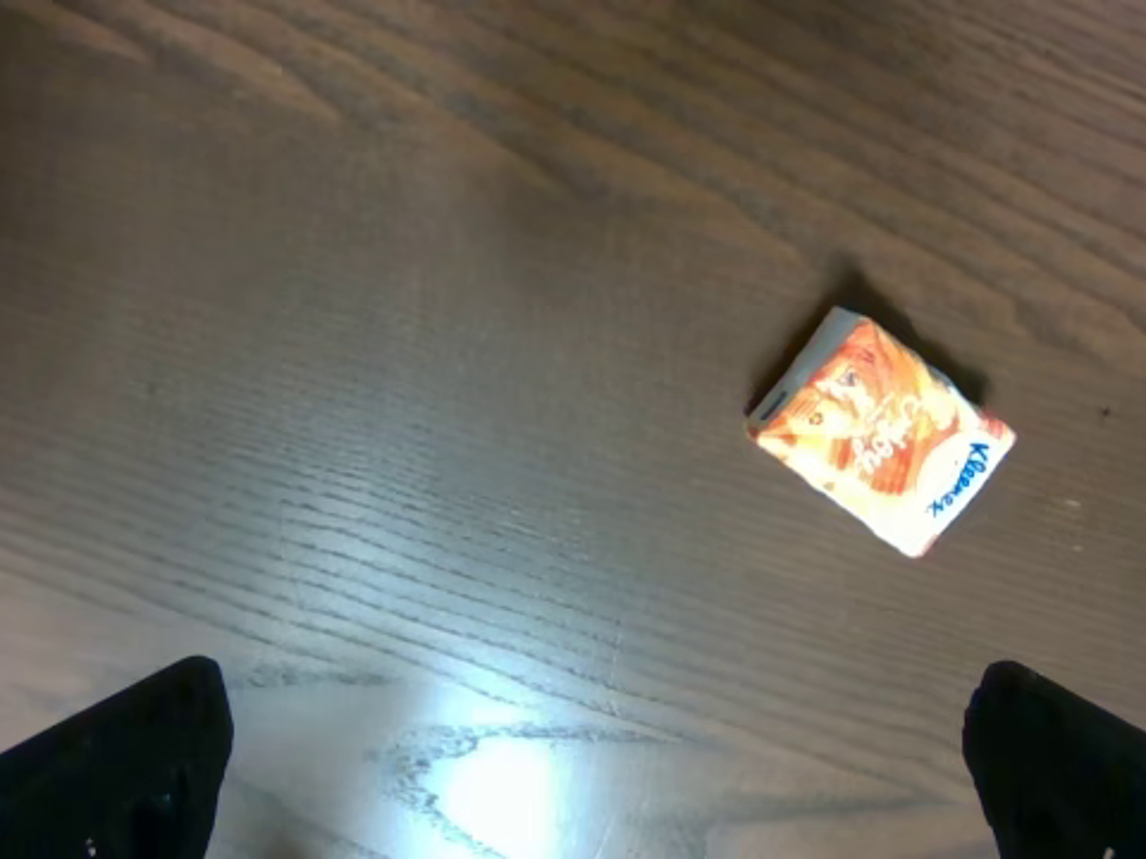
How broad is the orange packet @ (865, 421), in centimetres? About 5.2 centimetres
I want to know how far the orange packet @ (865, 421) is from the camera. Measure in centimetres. About 24.7 centimetres
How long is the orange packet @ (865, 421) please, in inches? About 2.9 inches
